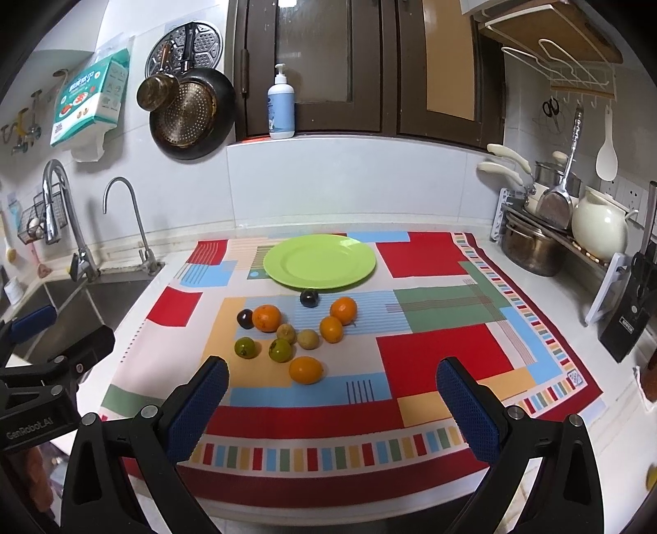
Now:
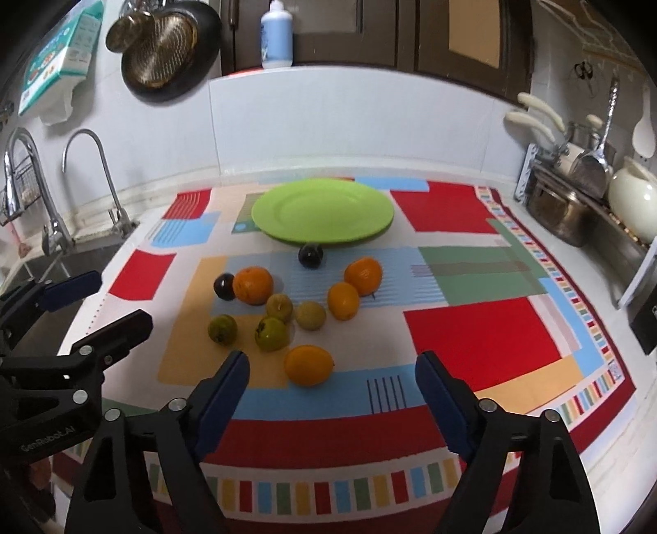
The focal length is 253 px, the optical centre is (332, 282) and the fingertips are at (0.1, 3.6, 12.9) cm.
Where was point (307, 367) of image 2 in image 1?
[304, 370]
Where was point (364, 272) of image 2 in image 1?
[341, 306]
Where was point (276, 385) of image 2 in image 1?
[284, 384]
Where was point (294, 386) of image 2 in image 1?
[296, 384]
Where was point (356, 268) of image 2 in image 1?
[336, 304]
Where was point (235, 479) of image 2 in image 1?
[251, 447]
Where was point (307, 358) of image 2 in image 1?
[305, 364]
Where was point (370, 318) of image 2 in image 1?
[352, 341]
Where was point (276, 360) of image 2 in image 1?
[284, 367]
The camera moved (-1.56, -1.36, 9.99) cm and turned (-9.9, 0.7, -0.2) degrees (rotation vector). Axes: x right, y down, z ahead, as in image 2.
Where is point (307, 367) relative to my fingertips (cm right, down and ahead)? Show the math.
In image 1: (304, 370)
Lens distortion: small
Corrected for the turn = (304, 370) rotated by (9.9, -0.7, 0.2) degrees = (302, 323)
Disparity in y = 323 − 367 = -44 px
Pixels from centre = 323 − 282 = 41 px
Depth = (focal length × move down − pixels from centre × move ahead) / disparity = (253 × (-1.36) − 41 × 9.99) / (-44) = (-344.08 − 409.59) / (-44) = -753.67 / (-44) = 17.1 cm
Right of the camera ≈ -1.7 cm
Down from the camera ≈ 6.0 cm
Offset = (right, down, depth) − fingertips = (-1.7, 6.0, 17.1) − (0.1, 3.6, 12.9) = (-1.8, 2.4, 4.2) cm
Between the fingers? no
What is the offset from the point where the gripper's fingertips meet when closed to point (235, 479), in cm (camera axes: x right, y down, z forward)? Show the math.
In image 1: (251, 447)
Lens distortion: too large to triangulate
Depth by eye ≈ 13.1 cm
Right of the camera ≈ -6.9 cm
Down from the camera ≈ 14.1 cm
Offset = (right, down, depth) − fingertips = (-6.9, 14.1, 13.1) − (0.1, 3.6, 12.9) = (-7.0, 10.5, 0.2) cm
Between the fingers? no
